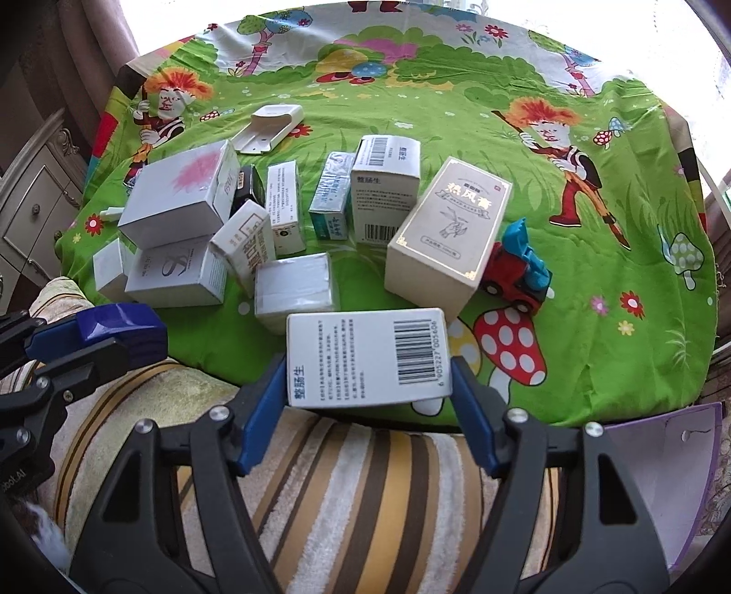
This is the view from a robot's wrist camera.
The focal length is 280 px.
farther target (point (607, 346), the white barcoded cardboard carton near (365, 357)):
point (607, 346)
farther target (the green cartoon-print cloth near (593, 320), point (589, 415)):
green cartoon-print cloth near (593, 320)
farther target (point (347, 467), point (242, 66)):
point (242, 66)
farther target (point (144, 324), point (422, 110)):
point (422, 110)
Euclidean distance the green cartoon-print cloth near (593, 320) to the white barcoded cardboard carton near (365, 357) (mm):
190
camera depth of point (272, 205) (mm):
188
